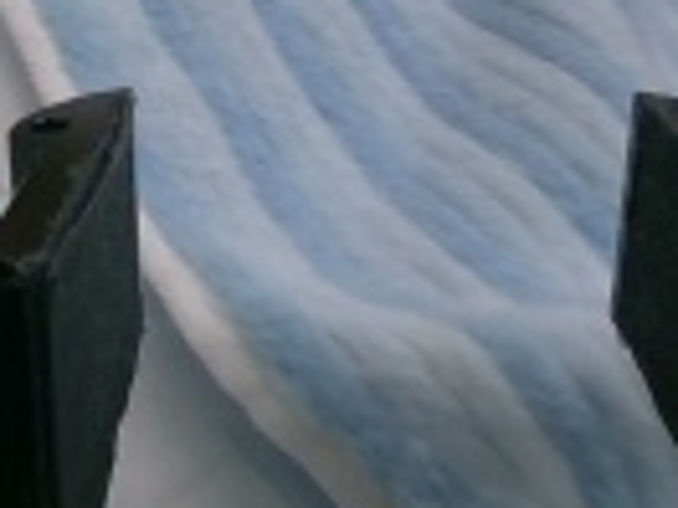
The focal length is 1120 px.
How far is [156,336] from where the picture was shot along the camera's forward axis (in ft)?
0.51

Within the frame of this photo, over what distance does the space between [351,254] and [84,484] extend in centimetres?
9.5

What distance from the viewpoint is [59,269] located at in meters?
0.07

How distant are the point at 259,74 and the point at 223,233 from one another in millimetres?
36

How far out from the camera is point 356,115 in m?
0.19

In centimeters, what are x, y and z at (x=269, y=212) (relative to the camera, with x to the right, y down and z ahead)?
(-1.1, -0.7, 17.3)

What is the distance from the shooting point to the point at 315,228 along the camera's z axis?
0.17 meters

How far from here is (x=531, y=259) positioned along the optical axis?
0.18m

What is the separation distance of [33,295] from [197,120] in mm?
114

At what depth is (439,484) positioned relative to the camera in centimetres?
14.9

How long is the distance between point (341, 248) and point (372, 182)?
0.02 meters

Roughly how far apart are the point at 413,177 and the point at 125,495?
72 mm

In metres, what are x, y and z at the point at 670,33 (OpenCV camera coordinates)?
(0.066, -0.045, 0.224)

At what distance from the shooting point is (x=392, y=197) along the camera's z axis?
7.12 inches

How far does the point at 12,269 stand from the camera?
0.234ft

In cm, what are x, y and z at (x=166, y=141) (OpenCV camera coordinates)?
(-2.8, -1.8, 17.7)

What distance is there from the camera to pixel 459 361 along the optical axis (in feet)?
0.53
